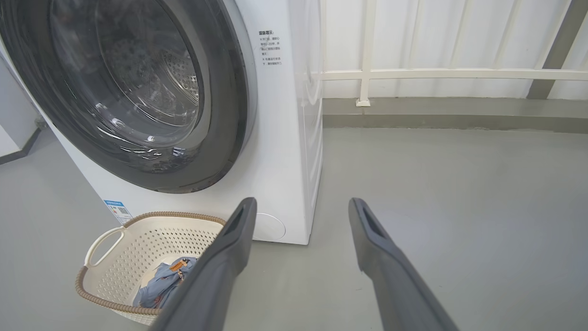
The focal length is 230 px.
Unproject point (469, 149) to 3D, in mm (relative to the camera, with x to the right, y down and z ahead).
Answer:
(661, -59, 871)

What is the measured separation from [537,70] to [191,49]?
4.223 ft

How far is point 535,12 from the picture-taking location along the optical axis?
0.829 m

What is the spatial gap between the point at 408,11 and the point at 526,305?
3.350ft

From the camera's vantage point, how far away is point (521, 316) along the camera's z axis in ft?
1.317

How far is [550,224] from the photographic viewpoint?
0.558 m

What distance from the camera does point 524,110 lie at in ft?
3.145

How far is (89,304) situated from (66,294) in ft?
0.269

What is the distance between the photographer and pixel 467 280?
47.1 cm

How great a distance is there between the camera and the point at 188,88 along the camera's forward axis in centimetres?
43.5

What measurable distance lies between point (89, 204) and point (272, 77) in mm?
858

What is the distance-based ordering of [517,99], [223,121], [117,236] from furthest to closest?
[517,99] > [117,236] > [223,121]

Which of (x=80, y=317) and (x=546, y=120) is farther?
(x=546, y=120)

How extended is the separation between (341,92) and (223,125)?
0.912 meters

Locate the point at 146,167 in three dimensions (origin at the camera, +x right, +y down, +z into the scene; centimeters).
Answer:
(-29.4, 0.4, 46.3)

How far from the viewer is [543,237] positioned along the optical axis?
20.85 inches

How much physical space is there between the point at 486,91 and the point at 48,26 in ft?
4.939

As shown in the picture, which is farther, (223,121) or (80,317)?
(80,317)

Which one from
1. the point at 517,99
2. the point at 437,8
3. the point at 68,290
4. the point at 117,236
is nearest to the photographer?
the point at 68,290

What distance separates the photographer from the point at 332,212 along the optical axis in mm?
663

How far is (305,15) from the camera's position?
382 millimetres

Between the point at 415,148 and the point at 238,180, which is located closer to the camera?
the point at 238,180

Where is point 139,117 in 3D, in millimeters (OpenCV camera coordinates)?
(-325, -102, 490)
